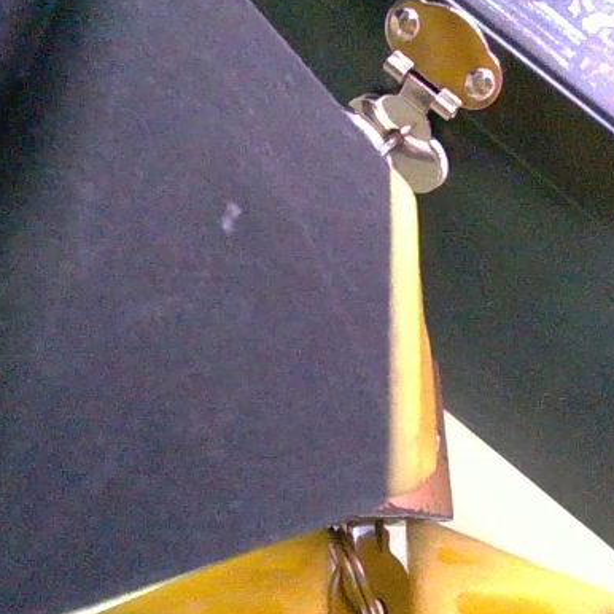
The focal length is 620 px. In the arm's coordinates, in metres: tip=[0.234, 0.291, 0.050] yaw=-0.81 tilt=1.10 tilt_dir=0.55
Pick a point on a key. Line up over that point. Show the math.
Key: at (371, 605)
Where the gripper would land: (369, 555)
Error right in the picture ≈ -0.005 m
Error up in the picture ≈ -0.009 m
Picture right, in the arm's axes = (cos(yaw), sin(yaw)) = (cos(-0.81), sin(-0.81)) = (0.689, -0.724)
Picture up, in the arm's axes = (-sin(yaw), cos(yaw)) = (0.724, 0.689)
Move = error right · picture right + error up · picture up = -0.005 · (0.689, -0.724) + (-0.009) · (0.724, 0.689) = (-0.010, -0.003) m
Target = tip + move = (0.234, 0.291) + (-0.010, -0.003) = (0.224, 0.288) m
Length of the move = √((-0.010)² + (-0.003)²) = 0.010 m
Lined up to begin with (within 0.02 m)? 0.010 < 0.02, so yes
